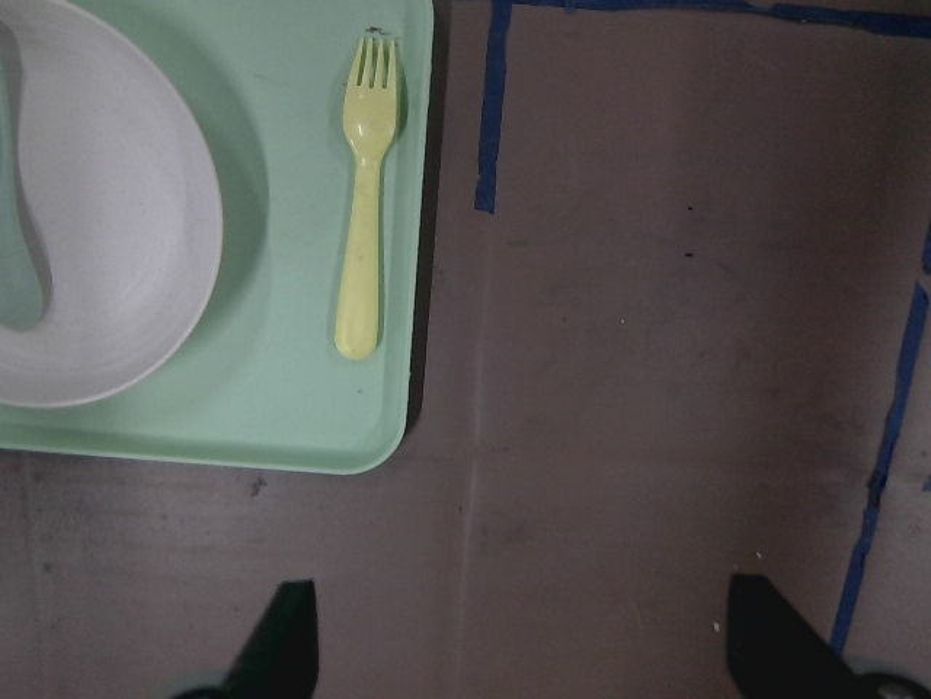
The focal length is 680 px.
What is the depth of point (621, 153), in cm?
35.6
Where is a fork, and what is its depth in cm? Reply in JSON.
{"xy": [370, 108], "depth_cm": 34.0}
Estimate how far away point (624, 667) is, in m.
0.42
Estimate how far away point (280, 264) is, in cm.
36.9
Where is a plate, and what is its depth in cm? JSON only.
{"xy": [121, 190], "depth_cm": 35.6}
